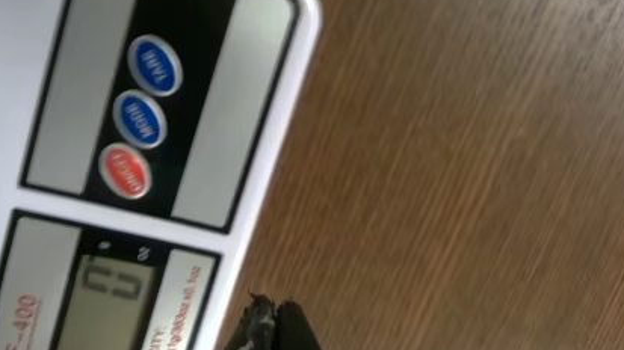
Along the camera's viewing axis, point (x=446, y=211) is 16.5 cm out.
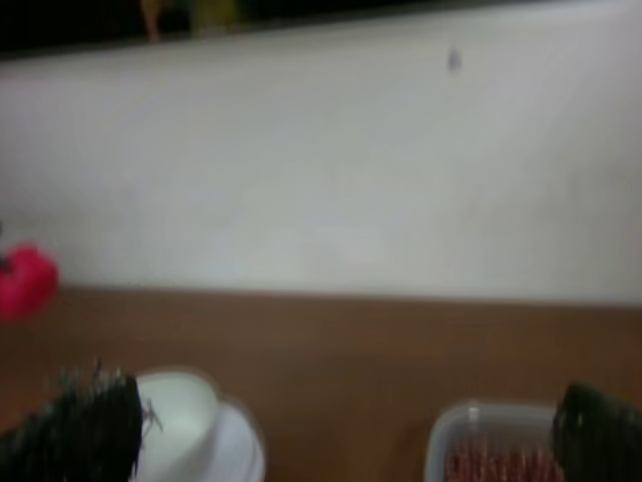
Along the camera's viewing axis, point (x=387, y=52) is 54.3 cm out.
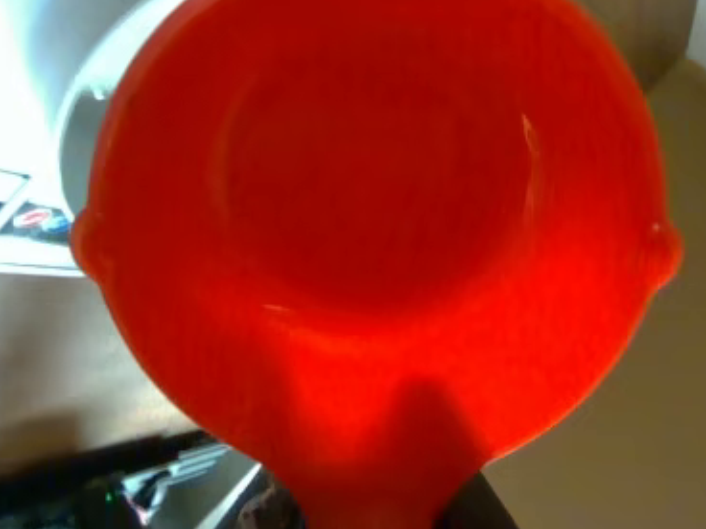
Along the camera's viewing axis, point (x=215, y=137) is 8.4 cm out.
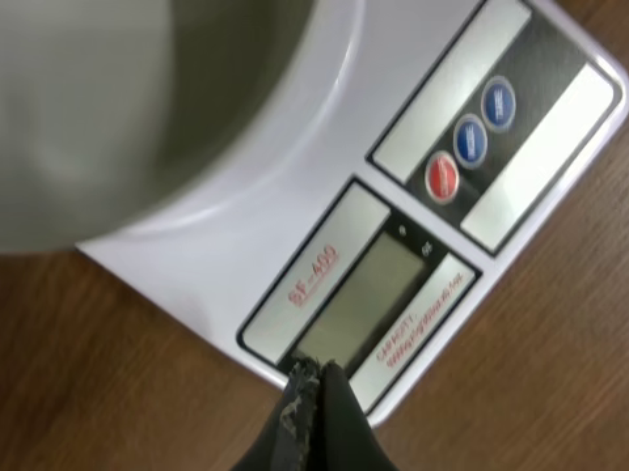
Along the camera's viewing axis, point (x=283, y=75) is 11.0 cm out.
